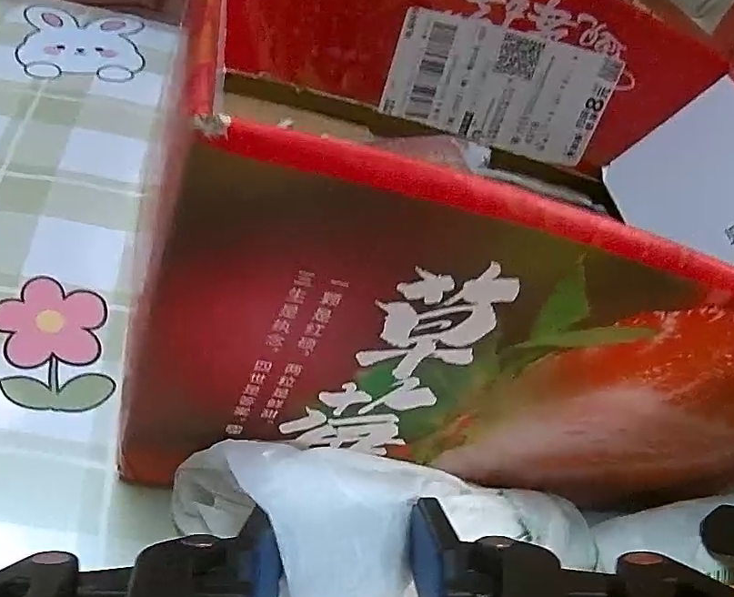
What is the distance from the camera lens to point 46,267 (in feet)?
0.732

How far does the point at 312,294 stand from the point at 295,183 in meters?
0.028

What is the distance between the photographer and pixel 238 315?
5.29 inches

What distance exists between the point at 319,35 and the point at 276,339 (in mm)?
216

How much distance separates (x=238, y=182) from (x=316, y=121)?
0.237m

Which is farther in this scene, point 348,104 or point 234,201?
point 348,104

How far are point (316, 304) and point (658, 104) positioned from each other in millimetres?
311

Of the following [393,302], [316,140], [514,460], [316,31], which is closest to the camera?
[316,140]

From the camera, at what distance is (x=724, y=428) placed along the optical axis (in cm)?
20.2

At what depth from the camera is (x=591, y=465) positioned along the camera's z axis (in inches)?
8.13

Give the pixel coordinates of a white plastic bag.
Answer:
(349, 554)

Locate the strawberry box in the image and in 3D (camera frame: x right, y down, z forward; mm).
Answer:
(540, 318), at (38, 4, 146)

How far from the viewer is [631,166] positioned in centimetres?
37.8

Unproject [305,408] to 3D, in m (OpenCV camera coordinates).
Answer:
(-0.015, 0.027, 0.163)

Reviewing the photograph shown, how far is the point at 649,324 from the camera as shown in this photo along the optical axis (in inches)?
6.01

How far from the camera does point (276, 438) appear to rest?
0.563 ft

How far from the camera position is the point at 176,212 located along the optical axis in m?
0.113

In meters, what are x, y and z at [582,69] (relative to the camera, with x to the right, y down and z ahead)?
(0.116, -0.124, 0.340)

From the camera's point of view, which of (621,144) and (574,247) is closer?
(574,247)
